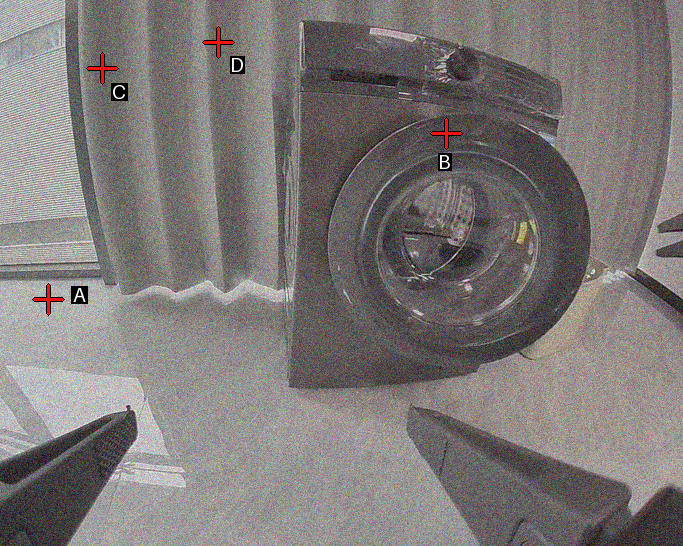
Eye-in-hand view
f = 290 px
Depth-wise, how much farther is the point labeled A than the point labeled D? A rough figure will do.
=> 17 cm
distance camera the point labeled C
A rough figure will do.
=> 61 cm
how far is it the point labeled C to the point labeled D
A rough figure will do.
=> 41 cm
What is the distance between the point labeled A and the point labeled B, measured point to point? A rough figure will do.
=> 161 cm
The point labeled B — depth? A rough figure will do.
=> 52 cm
